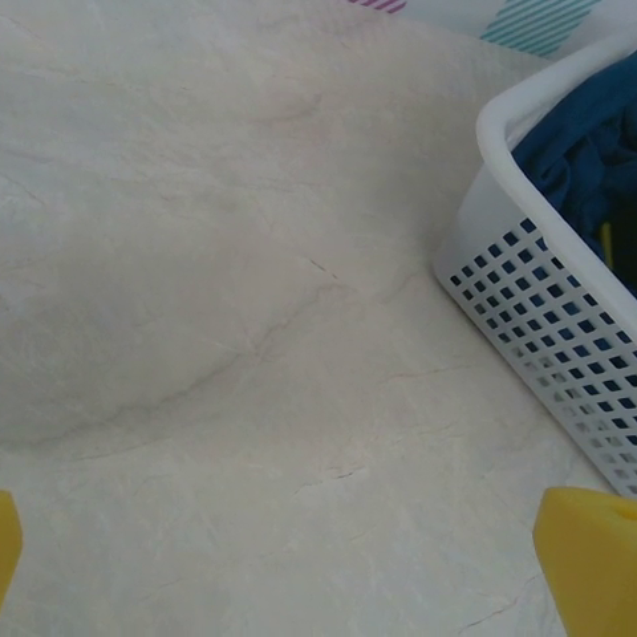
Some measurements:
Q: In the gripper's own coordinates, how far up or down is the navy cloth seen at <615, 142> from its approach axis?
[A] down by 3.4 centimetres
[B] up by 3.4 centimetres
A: [B]
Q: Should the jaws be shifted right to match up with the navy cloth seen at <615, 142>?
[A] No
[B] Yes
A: [B]
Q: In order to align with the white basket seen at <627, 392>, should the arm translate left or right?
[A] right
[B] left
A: [A]
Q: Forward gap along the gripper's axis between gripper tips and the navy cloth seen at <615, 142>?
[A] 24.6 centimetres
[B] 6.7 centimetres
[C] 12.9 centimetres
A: [A]
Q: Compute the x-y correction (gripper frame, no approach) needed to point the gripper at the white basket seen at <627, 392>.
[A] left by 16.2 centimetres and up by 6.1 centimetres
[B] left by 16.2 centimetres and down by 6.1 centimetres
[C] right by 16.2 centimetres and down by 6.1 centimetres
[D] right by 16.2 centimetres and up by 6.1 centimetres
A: [C]
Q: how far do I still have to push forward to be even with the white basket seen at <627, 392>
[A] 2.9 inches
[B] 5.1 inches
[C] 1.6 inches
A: [B]
